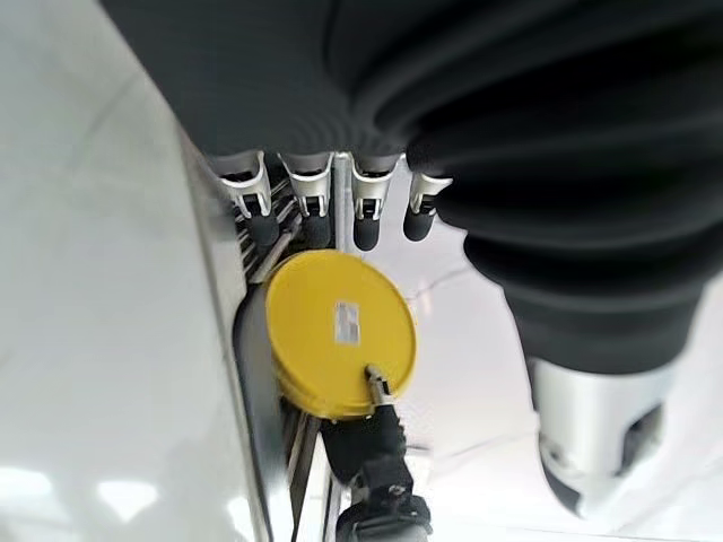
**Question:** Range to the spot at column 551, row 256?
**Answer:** It's 6.2 cm away.

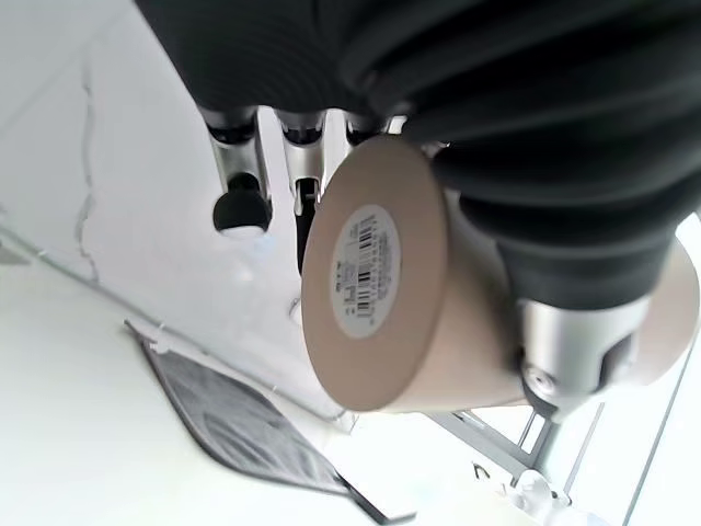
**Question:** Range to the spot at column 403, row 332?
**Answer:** It's 8.4 cm away.

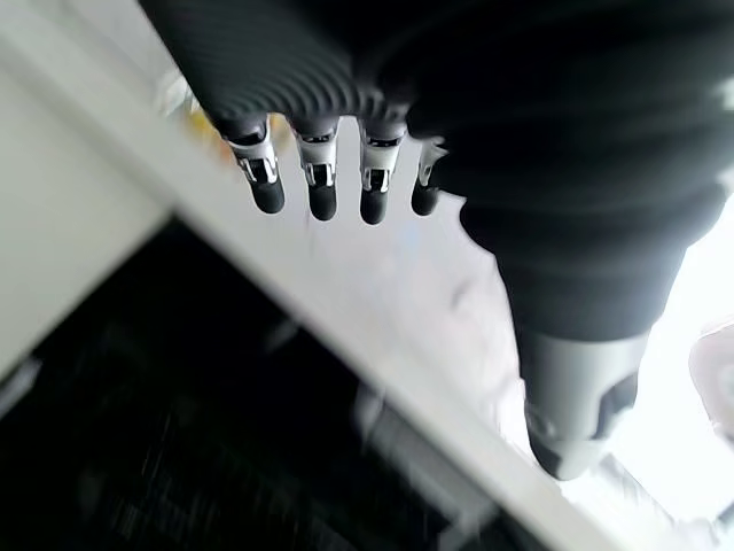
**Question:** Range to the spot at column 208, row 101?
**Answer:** It's 7.8 cm away.

